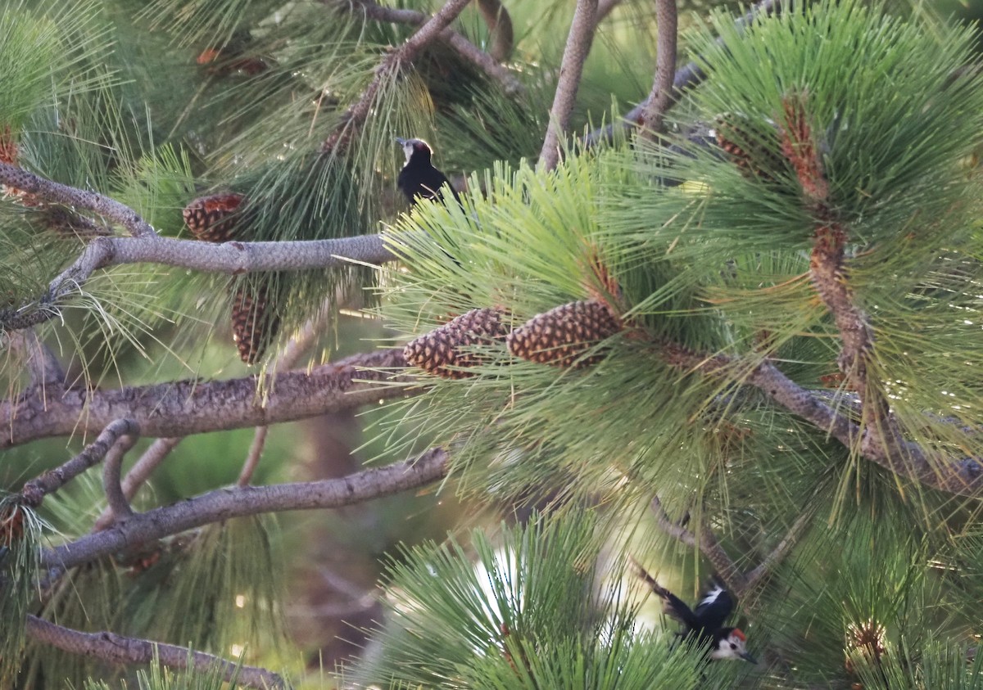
From the lens, the woodpecker with red nape patch at 704,620 is about 200 cm away.
